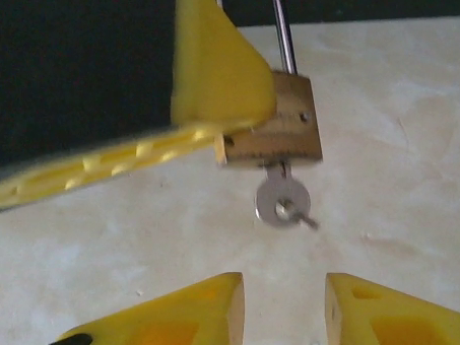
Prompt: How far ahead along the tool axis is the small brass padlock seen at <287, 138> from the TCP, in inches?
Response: 1.0 inches along the approach axis.

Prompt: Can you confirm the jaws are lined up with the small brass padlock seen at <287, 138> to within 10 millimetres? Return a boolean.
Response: False

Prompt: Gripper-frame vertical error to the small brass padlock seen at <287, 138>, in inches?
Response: It's 1.1 inches up in the gripper's frame.

